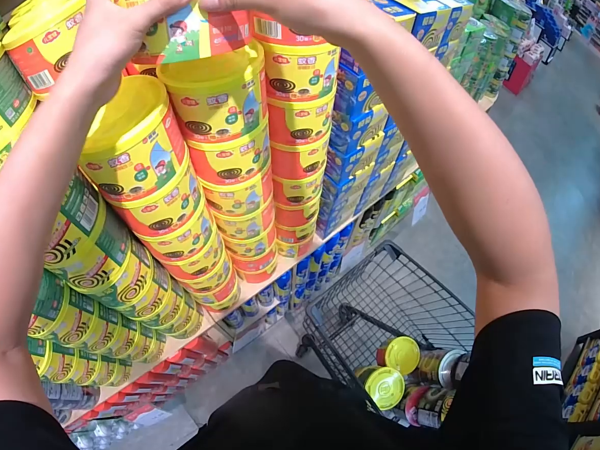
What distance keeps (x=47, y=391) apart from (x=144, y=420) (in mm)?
655

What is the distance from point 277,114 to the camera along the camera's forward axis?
0.47 m

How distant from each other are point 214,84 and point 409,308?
99.8 centimetres

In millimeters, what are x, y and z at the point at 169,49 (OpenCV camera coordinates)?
(-109, -158, 228)

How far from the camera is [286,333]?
59.64 inches

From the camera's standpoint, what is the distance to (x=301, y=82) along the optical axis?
0.42 metres

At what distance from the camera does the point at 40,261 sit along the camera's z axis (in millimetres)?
199

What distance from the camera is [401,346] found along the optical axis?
39.36 inches

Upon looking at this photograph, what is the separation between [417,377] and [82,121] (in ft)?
3.88

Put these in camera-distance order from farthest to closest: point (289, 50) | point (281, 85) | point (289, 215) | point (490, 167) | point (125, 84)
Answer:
point (289, 215) > point (281, 85) > point (289, 50) > point (125, 84) > point (490, 167)

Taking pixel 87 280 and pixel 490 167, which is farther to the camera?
pixel 87 280

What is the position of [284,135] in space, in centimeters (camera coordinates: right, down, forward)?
(-2.3, -14.9, 50.9)

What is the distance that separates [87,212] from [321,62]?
0.37m

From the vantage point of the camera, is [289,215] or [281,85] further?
[289,215]

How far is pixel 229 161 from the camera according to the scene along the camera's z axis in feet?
1.44

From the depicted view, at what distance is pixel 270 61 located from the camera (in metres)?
0.39

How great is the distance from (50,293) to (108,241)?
0.13 meters

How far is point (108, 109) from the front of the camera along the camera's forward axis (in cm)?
29.6

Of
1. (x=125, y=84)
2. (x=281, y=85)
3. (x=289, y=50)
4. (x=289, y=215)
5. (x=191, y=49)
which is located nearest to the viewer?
(x=191, y=49)

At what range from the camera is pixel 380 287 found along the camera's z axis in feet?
3.68

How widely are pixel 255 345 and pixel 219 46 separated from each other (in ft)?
4.67

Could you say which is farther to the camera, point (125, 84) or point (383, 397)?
point (383, 397)

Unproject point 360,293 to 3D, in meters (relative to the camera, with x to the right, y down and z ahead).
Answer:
(0.231, 0.254, 1.152)
